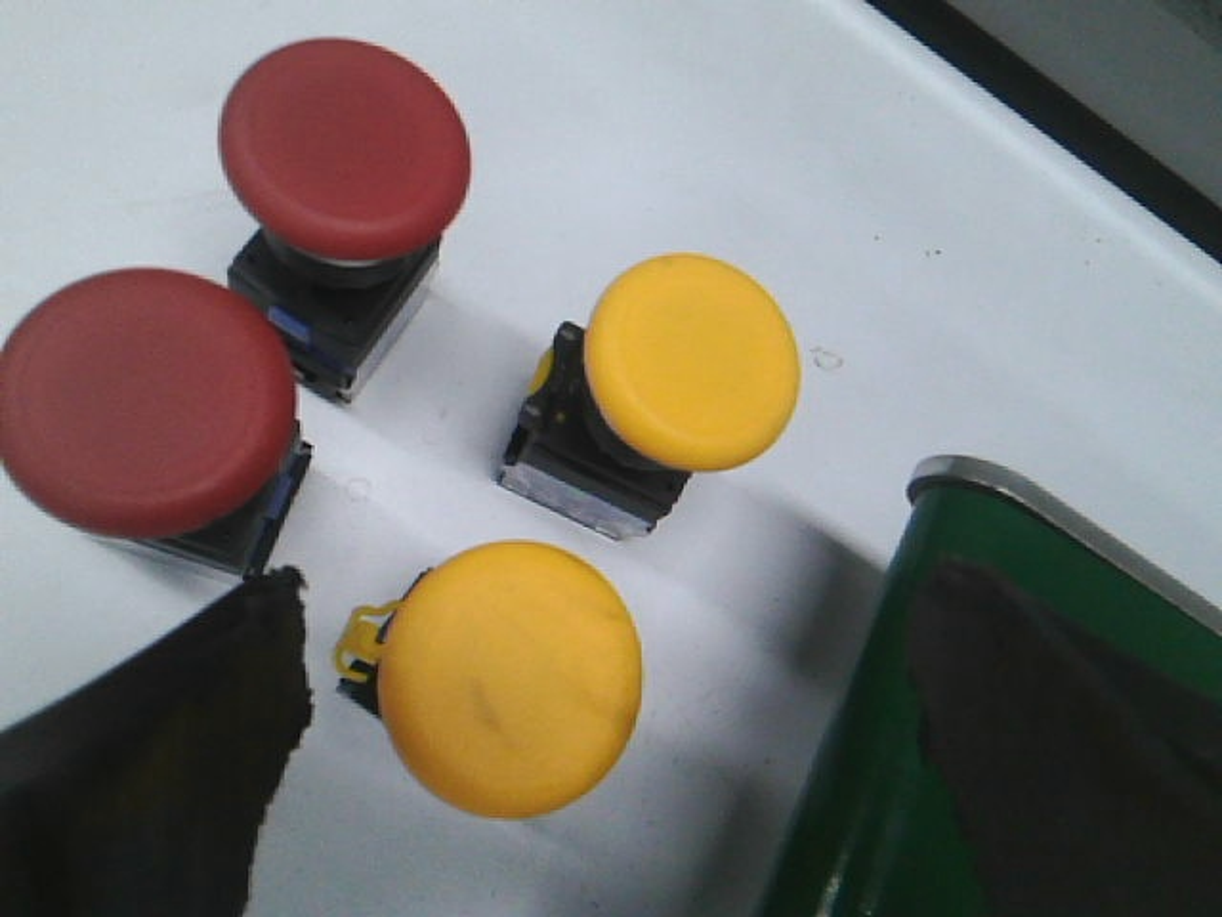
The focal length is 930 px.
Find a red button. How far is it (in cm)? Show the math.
Position in the image: (149, 396)
Edge pixels: (147, 270), (147, 535)
Size in pixels = 535 - 270 = 265 px
True size ≈ 3.8 cm
Depth = focal length × true size / size in pixels = 930 × 3.8 / 265 = 13.3 cm
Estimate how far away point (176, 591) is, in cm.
19.0
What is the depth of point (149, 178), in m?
0.21
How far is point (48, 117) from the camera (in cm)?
21.0
